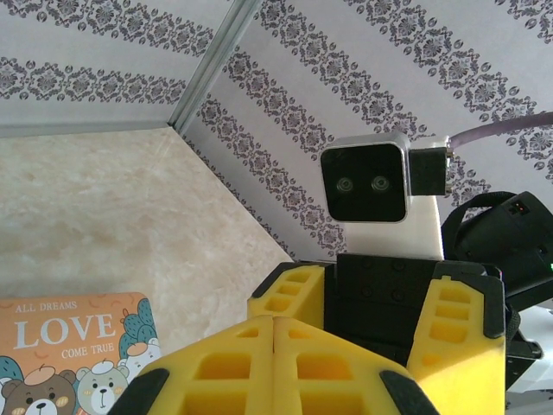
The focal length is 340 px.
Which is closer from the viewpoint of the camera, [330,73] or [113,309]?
[113,309]

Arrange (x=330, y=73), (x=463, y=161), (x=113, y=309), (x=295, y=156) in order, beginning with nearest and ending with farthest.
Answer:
(x=113, y=309), (x=463, y=161), (x=330, y=73), (x=295, y=156)

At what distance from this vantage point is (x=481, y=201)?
0.251 metres

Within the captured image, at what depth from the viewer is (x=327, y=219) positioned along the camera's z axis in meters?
0.766

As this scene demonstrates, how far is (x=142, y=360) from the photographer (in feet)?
1.131

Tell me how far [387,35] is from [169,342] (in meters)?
0.635

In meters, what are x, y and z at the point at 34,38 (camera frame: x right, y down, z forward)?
(-0.345, -0.250, 0.490)

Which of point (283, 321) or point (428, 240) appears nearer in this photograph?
point (283, 321)

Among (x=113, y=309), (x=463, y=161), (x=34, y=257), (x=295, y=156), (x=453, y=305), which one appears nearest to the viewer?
(x=453, y=305)

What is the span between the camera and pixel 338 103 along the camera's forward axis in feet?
2.280

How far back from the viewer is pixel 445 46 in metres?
0.586

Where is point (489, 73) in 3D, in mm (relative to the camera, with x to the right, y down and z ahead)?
(369, -230, 567)

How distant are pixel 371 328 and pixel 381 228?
0.052 m

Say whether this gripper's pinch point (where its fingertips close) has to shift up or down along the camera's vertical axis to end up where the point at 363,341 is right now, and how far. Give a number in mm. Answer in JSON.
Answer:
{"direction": "down", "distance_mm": 34}

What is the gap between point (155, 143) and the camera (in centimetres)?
74.3

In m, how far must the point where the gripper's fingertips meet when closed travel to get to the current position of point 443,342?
0.056

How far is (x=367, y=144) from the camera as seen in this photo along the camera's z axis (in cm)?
16.3

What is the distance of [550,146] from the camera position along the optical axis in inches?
21.80

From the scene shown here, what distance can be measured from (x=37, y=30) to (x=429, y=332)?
617mm

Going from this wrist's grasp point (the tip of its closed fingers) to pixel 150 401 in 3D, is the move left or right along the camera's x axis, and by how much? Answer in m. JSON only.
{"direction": "left", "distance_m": 0.020}

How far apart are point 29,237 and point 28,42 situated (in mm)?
285

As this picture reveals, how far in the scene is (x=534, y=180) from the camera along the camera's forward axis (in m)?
0.575

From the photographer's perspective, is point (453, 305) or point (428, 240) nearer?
point (453, 305)

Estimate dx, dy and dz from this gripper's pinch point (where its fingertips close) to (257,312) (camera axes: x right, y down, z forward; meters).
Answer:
(-0.006, 0.008, 0.048)

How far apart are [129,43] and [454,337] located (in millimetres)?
686

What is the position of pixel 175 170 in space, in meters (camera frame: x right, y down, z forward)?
(-0.200, -0.083, 0.718)

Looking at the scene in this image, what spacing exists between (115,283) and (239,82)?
53.0 centimetres
